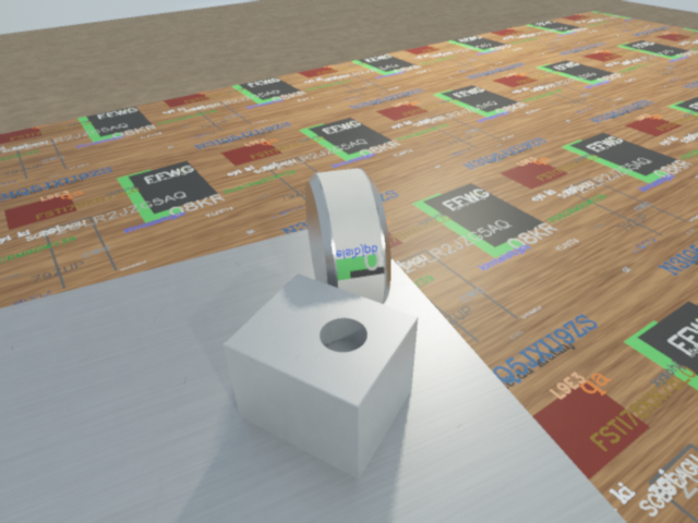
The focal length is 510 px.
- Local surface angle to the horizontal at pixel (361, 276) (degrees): 80°
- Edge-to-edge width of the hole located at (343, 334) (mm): 22 mm
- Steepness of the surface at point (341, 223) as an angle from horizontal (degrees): 41°
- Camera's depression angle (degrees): 37°
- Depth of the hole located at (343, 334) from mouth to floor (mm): 15 mm
